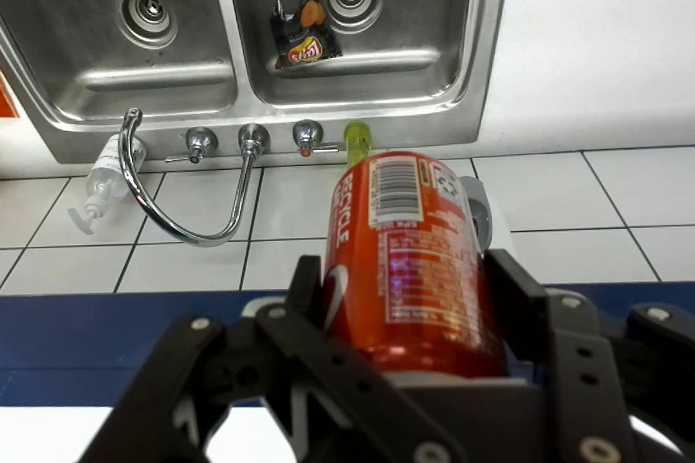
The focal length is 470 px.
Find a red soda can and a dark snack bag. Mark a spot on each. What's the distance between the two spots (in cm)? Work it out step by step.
Red soda can: pixel (413, 257), depth ≈ 13.7 cm
Dark snack bag: pixel (304, 42), depth ≈ 83.4 cm
Offset across the image ≈ 33.8 cm
Depth offset = 83.4 - 13.7 = 69.7 cm
Total distance = √(offset across the image² + depth offset²) = √(33.8² + 69.7²) = 77.5 cm
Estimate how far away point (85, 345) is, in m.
0.27
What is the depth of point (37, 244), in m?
0.84
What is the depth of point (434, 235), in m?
0.14
